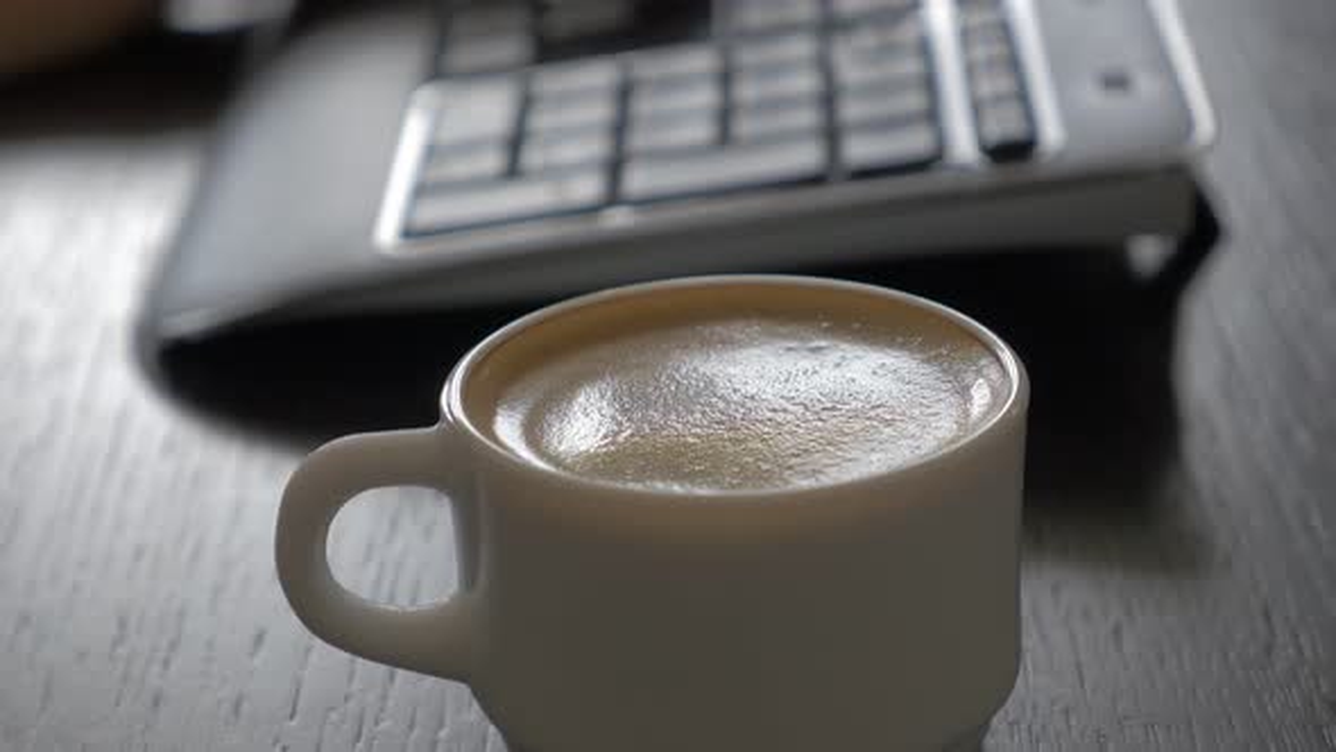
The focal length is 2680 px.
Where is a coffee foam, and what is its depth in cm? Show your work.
Location: (739, 395)
Endpoints: (481, 399), (1006, 381)
Size in pixels = √((1006 - 481)² + (399 - 381)²) = 525 px
Real size ≈ 7.1 cm
Distance from the camera = focal length · real size / size in pixels = 2680 · 7.1 / 525 = 36.2 cm
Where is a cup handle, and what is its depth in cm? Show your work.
Location: (311, 558)
Endpoints: (343, 438), (395, 664)
Size in pixels = √((395 - 343)² + (664 - 438)²) = 232 px
Real size ≈ 3.1 cm
Distance from the camera = focal length · real size / size in pixels = 2680 · 3.1 / 232 = 35.8 cm
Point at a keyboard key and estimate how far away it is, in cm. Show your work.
Location: (723, 168)
Endpoints: (623, 182), (825, 157)
Size in pixels = √((825 - 623)² + (182 - 157)²) = 204 px
Real size ≈ 3.8 cm
Distance from the camera = focal length · real size / size in pixels = 2680 · 3.8 / 204 = 49.9 cm
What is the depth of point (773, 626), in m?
0.330
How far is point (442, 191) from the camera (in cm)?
52.0
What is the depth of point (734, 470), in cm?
34.1
